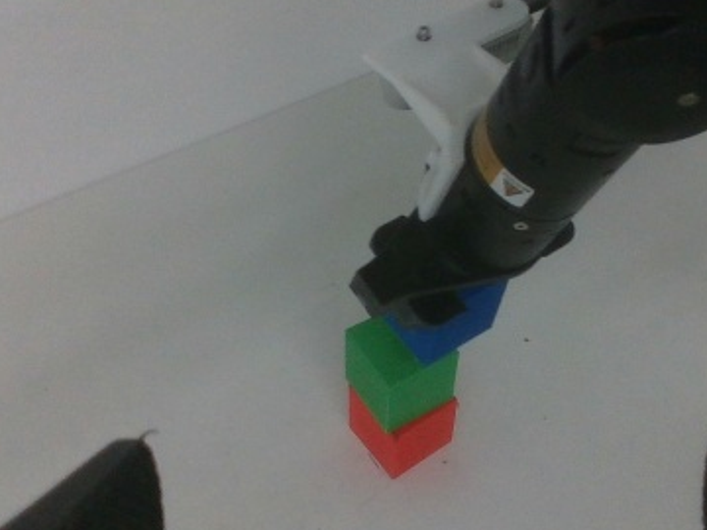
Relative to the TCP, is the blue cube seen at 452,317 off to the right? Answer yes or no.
yes
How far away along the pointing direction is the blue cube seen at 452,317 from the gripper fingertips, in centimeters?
The blue cube seen at 452,317 is 31.3 cm ahead.
